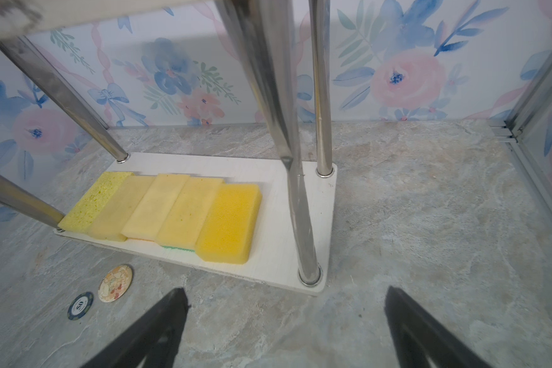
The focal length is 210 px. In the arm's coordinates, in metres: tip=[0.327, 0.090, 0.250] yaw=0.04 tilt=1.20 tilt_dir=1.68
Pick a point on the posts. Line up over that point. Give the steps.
Posts: at (287, 154)
Spot straight below the gripper: (314, 352)
Error right in the picture ≈ 0.008 m, ignoring height (the point only appears left of the landing spot because of the viewpoint)
Error up in the picture ≈ 0.046 m
Picture right, in the arm's axes = (cos(yaw), sin(yaw)) = (cos(0.04), sin(0.04)) = (0.999, 0.040)
Picture up, in the arm's axes = (-sin(yaw), cos(yaw)) = (-0.040, 0.999)
Move = error right × picture right + error up × picture up = 0.008 × (0.999, 0.040) + 0.046 × (-0.040, 0.999) = (0.006, 0.046) m
Goal = tip + move = (0.327, 0.090) + (0.006, 0.046) = (0.333, 0.136) m
Distance to move = √(0.006² + 0.046²) = 0.046 m
Lined up already (within 0.02 m)? 0.046 ≥ 0.02, so no
